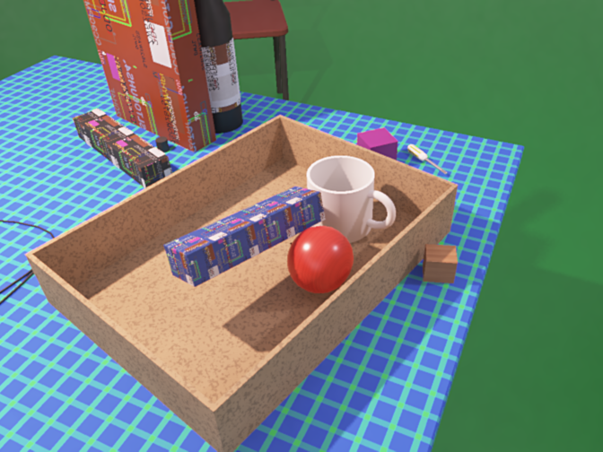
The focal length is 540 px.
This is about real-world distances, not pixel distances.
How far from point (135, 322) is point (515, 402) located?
1.095 meters

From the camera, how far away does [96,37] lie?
2.952ft

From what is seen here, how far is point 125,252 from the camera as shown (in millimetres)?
690

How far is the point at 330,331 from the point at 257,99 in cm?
60.7

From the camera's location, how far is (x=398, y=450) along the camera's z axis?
47.7 centimetres

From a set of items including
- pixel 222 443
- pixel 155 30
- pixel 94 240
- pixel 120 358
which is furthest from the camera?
pixel 155 30

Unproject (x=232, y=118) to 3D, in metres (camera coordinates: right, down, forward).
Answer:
(-0.116, -0.182, 0.927)

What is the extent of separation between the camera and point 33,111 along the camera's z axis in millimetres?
1023

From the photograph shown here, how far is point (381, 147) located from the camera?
2.619 feet

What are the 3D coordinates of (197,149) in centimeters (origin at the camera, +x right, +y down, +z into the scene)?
(-16.8, -12.5, 89.0)

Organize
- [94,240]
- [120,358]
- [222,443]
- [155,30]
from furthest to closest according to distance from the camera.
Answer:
[155,30], [94,240], [120,358], [222,443]

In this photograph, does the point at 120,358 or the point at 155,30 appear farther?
the point at 155,30

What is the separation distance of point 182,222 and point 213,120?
0.742ft

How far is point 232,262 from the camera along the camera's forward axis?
1.834 ft

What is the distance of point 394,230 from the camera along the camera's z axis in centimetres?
71.0

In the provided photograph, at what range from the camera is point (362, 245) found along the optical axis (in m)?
0.689

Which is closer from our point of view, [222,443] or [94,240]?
[222,443]

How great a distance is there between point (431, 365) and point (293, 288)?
181mm

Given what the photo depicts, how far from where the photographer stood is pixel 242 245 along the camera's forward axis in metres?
0.563

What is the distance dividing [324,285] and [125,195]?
14.58 inches

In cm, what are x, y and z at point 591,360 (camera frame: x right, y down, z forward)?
(78.9, 36.5, 143.7)

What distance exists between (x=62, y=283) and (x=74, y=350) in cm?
7.9
